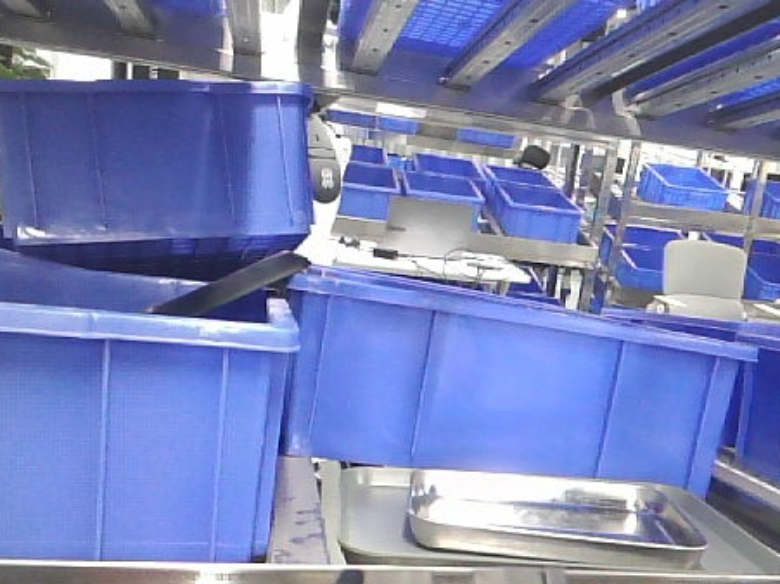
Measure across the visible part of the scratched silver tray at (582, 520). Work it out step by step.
True size: about 23.9 cm
Edge pixels: (408, 507), (696, 529)
Apparent size = sqrt((696 - 408)^2 + (529 - 507)^2) = 289 px
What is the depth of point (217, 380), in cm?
53.7
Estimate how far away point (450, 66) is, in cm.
120.7
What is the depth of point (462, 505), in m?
0.750
